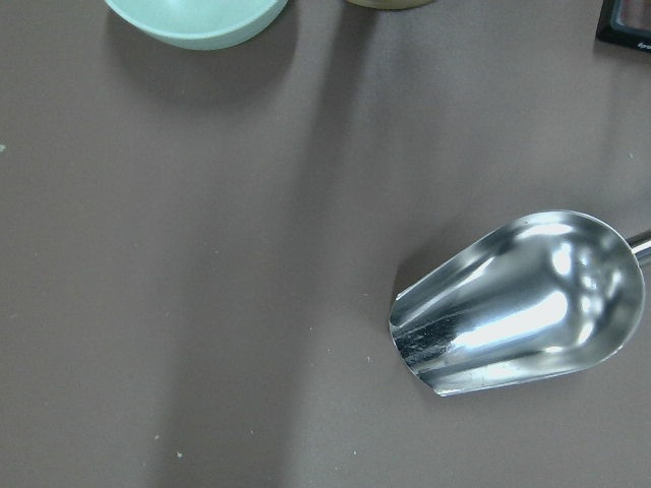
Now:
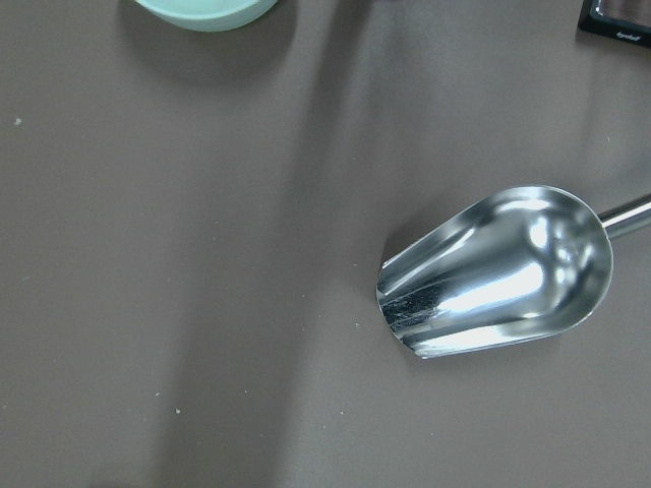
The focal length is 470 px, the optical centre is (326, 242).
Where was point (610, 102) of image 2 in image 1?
[632, 116]
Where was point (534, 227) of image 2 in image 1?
[557, 253]
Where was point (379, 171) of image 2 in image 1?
[389, 194]
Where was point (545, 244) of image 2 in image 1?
[569, 271]
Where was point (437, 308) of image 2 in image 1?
[455, 341]
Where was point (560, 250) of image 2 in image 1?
[586, 278]
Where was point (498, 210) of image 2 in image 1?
[519, 237]
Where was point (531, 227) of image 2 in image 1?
[554, 253]
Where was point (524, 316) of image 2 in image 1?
[549, 349]
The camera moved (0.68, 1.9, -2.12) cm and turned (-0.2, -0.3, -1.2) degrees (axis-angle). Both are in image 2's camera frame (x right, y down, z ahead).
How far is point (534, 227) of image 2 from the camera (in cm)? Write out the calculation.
Same point in image 1: (557, 253)
Lens distortion: small
Corrected for the turn = (557, 253) rotated by (0.2, 0.3, 1.2) degrees = (560, 256)
Shift in y = 256 − 227 = 29 px
Pixels from centre = 256 − 242 = 14 px
Depth = (focal length × move down − pixels from centre × move ahead) / shift = (470 × 1.9 − 14 × (-2.12)) / 29 = (893 − (-29.68)) / 29 = 922.68 / 29 = 31.8 cm
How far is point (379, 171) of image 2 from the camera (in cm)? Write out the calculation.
Same point in image 1: (389, 194)
Lens distortion: small
Corrected for the turn = (389, 194) rotated by (0.2, 0.3, 1.2) degrees = (393, 194)
Shift in y = 194 − 171 = 23 px
Pixels from centre = 194 − 242 = -48 px
Depth = (focal length × move down − pixels from centre × move ahead) / shift = (470 × 1.9 − (-48) × (-2.12)) / 23 = (893 − 101.76) / 23 = 791.24 / 23 = 34.4 cm
